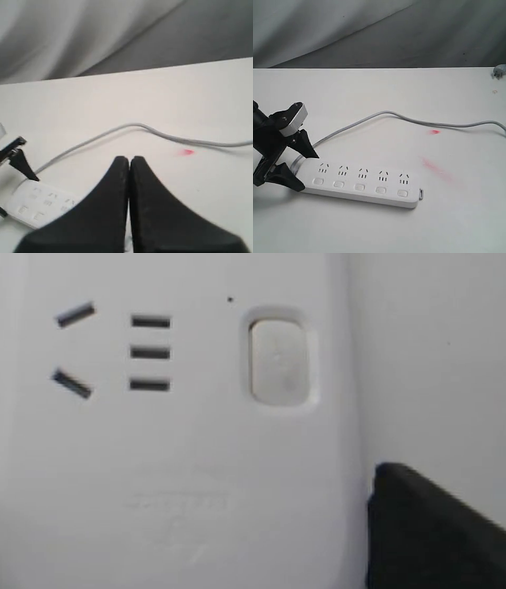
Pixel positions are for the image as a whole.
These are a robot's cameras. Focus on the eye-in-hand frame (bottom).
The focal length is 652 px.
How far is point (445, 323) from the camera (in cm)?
16.4
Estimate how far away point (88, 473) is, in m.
0.109
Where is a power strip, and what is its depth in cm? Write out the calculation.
Position in the image: (174, 434)
Opposite edges: (1, 359), (352, 359)
Apparent size = 352 - 1 = 351 px
Actual size ≈ 6.7 cm
Depth = focal length × actual size / apparent size = 652 × 6.7 / 351 = 12.4 cm
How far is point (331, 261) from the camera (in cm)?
13.3
